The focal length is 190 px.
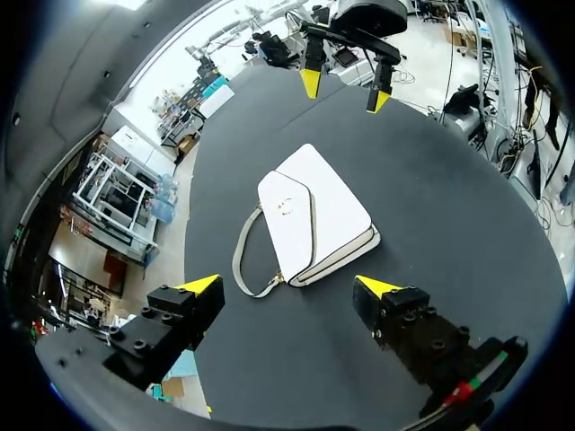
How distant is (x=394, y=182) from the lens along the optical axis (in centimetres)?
25.9

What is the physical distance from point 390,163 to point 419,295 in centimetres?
27.3

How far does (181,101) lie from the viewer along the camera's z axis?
376.1 cm

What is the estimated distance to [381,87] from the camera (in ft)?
0.632

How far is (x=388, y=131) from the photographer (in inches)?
12.09

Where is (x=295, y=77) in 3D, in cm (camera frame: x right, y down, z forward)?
(3.6, -63.2, 72.2)

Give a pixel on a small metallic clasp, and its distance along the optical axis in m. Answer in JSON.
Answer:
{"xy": [286, 206], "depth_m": 0.275}

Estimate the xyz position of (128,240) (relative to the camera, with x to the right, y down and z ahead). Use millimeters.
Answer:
(-2521, 424, 2203)

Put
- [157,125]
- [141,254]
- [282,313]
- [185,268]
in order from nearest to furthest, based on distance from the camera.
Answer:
1. [282,313]
2. [185,268]
3. [141,254]
4. [157,125]

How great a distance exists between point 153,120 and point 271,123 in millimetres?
5669

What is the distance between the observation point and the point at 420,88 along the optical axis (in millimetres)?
1253

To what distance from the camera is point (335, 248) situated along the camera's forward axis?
0.203 metres

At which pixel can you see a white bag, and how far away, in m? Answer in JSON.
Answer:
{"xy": [314, 216], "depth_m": 0.240}

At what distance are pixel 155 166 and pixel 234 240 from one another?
14.618ft

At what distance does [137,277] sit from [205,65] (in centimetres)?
379.0

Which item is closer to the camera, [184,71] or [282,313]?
[282,313]

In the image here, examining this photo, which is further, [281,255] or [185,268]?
[185,268]

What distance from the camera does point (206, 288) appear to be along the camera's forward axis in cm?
8.7

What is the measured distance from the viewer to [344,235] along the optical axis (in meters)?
0.204
